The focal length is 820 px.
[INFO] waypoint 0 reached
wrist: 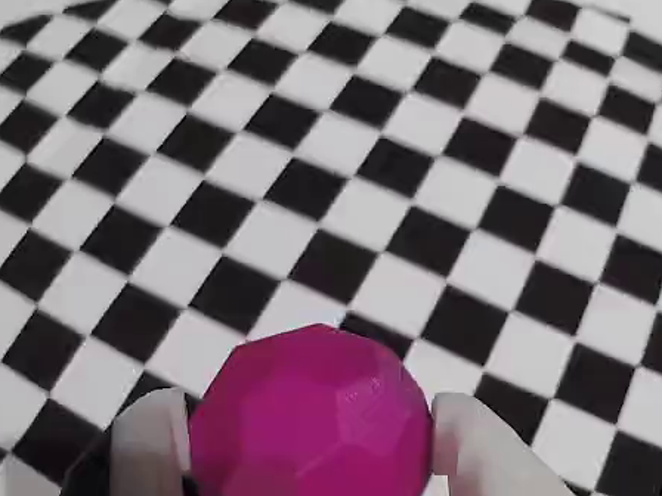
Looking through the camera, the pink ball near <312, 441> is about 117 millimetres away.
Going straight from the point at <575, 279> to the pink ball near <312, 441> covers 131 millimetres.
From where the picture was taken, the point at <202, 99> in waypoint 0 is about 263 millimetres away.
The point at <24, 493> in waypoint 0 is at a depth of 190 millimetres.
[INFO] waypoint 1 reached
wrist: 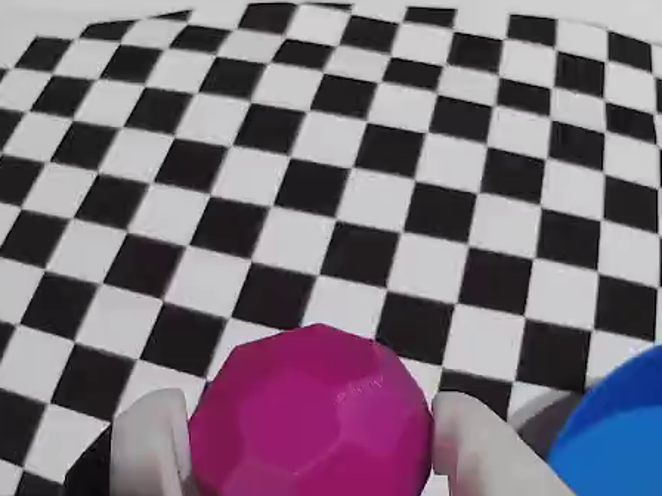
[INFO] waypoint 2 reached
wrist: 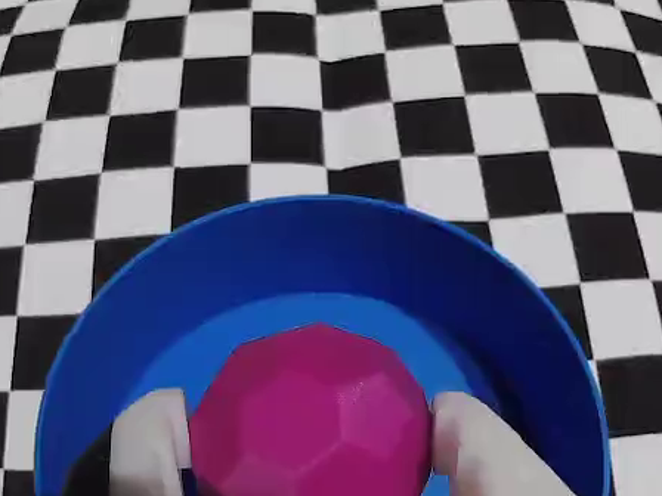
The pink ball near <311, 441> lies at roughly 114 millimetres from the camera.
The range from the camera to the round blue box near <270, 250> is 170 millimetres.
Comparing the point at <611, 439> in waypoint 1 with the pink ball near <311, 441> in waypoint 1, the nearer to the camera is the pink ball near <311, 441> in waypoint 1.
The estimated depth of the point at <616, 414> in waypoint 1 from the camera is 203 millimetres.
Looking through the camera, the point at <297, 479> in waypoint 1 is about 114 millimetres away.
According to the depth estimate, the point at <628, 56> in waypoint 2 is 232 millimetres from the camera.
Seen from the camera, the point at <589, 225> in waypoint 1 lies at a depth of 241 millimetres.
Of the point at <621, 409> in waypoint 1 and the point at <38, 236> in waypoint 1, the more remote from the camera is the point at <38, 236> in waypoint 1.
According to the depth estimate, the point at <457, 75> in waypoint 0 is 268 millimetres from the camera.
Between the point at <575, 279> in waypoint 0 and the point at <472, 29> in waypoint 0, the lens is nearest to the point at <575, 279> in waypoint 0.
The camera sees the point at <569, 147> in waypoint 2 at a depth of 213 millimetres.
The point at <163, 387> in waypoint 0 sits 207 millimetres from the camera.
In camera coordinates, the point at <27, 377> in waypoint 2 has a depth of 180 millimetres.
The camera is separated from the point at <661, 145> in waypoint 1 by 263 millimetres.
